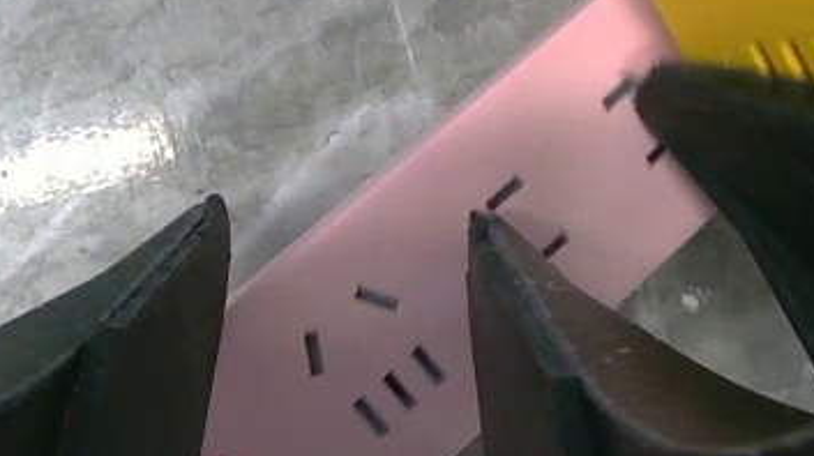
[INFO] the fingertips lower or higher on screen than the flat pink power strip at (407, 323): Higher.
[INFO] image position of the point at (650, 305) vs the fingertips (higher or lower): Lower.
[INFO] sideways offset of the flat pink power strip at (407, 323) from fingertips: 1.0 centimetres to the right.
